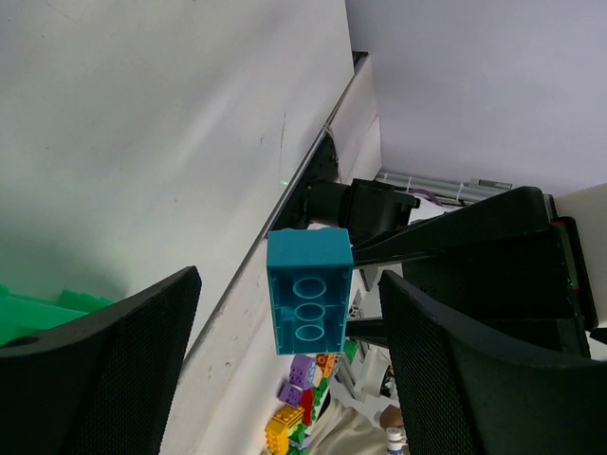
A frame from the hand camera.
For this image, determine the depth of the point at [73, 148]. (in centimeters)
approx. 23.3 centimeters
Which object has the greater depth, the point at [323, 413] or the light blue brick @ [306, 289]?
the point at [323, 413]
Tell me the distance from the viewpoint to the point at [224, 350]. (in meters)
approx. 0.438 meters
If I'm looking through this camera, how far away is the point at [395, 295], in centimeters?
approx. 12.2 centimeters
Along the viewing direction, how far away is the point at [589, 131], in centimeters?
approx. 59.1 centimeters
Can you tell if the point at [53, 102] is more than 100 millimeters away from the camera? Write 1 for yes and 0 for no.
1
